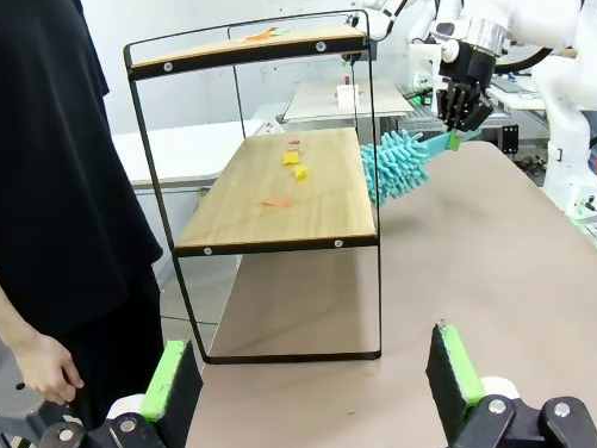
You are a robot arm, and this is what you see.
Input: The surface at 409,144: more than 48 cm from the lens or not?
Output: Yes
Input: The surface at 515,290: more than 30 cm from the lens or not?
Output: Yes
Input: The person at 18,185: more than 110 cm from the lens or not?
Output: No
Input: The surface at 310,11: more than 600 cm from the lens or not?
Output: No
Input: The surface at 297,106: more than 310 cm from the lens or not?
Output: No
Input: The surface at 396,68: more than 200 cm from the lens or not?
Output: Yes
